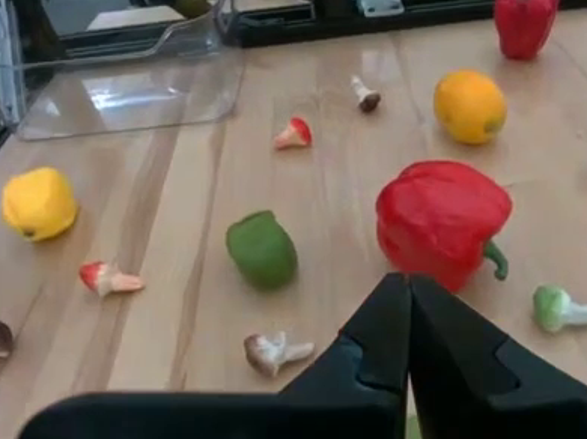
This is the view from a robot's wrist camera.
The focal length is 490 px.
(1) How far forward along the approach axis does the yellow lemon at (468,96) sit relative to the gripper's fingertips?
Solution: approx. 31.9 centimetres
(2) Say which of the small mushroom at (270,352) and the tiny red-capped mushroom at (294,137) is closer to the gripper's fingertips.
Solution: the small mushroom
(3) 8 centimetres forward along the gripper axis — would that still leave it short of the green pepper at (261,247)? (Y/N)
Solution: Y
(4) Where's the yellow lemon at (468,96) relative to the claw, left or right?
Solution: right
(5) Should the TCP slide left or right to align with the green pepper at (261,247)?
Solution: left
